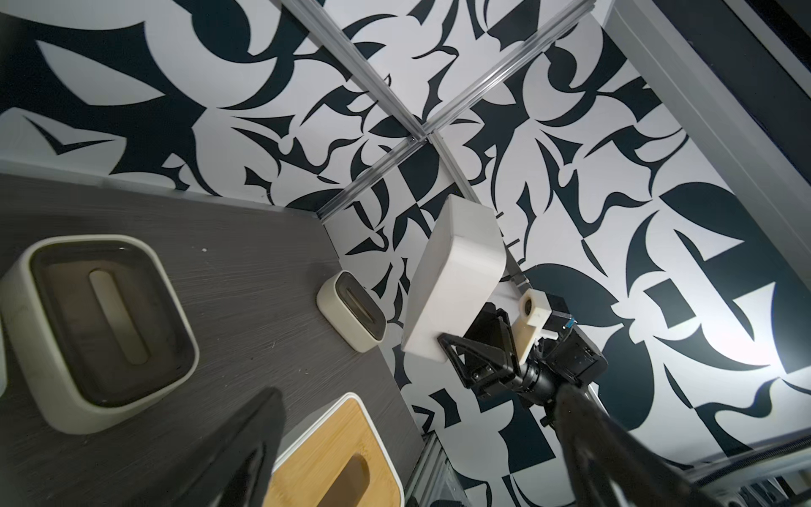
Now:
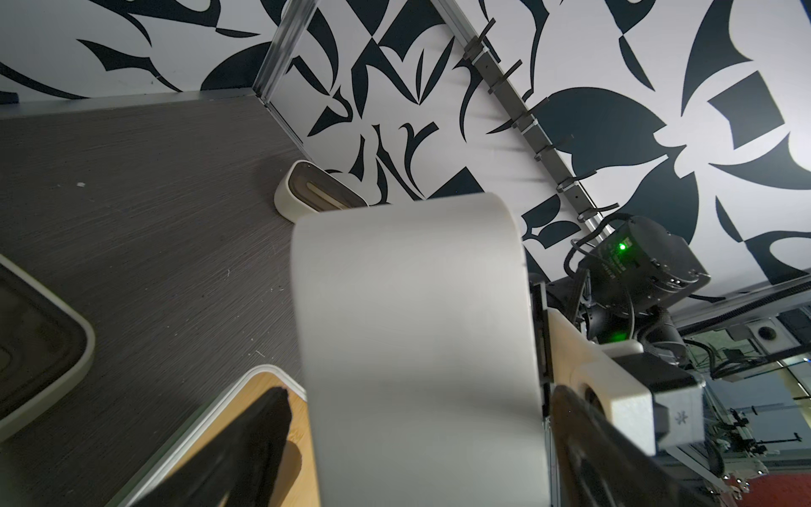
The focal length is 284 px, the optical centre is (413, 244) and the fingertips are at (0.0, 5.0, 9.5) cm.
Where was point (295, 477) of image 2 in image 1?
[364, 491]
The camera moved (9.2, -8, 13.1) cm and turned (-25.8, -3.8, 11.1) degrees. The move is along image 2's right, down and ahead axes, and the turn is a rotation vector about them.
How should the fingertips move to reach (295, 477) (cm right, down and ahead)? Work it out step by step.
Match in image 1: (364, 491)
Lens distortion: small
Without the rotation = (364, 491) rotated by (25.8, 3.8, -11.1) degrees = (419, 323)
Shift in y = 323 − 477 = -154 px
Pixels from centre = 323 − 244 = 79 px
Depth = (focal length × move down − pixels from centre × move ahead) / shift = (284 × (-8) − 79 × 13.1) / (-154) = (-2272 − 1034.9) / (-154) = -3306.9 / (-154) = 21.5 cm
Right of the camera ≈ -8.9 cm
Down from the camera ≈ 16.6 cm
Offset = (right, down, depth) − fingertips = (-8.9, 16.6, 21.5) − (0.0, 5.0, 9.5) = (-8.9, 11.6, 12.0) cm
Between the fingers? no
